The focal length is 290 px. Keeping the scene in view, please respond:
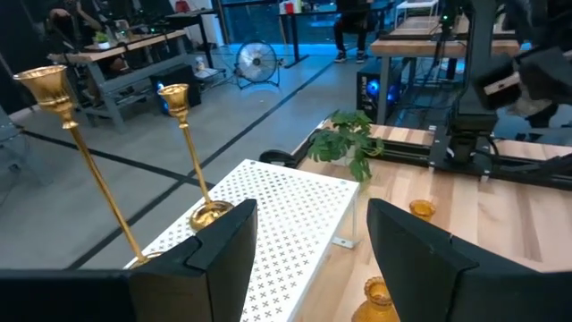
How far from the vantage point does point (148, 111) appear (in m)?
3.68

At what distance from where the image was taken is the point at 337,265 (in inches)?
20.38

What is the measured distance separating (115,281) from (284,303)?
321 mm

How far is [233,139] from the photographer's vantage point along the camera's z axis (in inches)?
108.46

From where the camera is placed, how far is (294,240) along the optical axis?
1.309ft

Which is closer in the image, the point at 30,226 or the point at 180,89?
the point at 180,89

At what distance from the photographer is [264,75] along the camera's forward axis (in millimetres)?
3817

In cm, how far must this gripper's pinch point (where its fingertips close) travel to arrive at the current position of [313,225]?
31.6

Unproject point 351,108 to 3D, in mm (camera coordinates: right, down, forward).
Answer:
(678, -597, 3072)

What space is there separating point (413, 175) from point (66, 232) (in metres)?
2.25

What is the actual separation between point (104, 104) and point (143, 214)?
1945 millimetres

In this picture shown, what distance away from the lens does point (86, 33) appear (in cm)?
288.4

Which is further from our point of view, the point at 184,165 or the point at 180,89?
the point at 184,165

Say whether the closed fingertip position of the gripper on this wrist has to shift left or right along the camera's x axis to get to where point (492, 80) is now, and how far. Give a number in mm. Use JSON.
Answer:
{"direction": "right", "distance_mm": 226}

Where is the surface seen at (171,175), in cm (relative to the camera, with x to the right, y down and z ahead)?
(-96.8, 9.0, 240.0)

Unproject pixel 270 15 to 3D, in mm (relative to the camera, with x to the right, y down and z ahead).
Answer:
(-276, -2366, 4569)

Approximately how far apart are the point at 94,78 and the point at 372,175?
3125 millimetres

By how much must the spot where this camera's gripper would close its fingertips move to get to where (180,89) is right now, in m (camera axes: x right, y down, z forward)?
(-0.122, -0.097, 0.192)

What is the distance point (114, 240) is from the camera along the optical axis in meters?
1.85

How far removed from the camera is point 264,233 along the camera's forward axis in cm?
41.5

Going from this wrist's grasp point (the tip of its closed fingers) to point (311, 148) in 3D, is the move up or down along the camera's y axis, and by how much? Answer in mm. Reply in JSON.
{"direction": "up", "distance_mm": 58}

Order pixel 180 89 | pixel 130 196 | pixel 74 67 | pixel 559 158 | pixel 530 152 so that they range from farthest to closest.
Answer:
pixel 74 67 > pixel 130 196 > pixel 530 152 > pixel 559 158 > pixel 180 89

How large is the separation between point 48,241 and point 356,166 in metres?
2.20

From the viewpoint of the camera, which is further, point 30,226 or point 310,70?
point 310,70

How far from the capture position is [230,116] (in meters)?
3.24

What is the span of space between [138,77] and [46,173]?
1313 mm

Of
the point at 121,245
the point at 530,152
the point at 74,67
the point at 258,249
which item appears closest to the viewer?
the point at 258,249
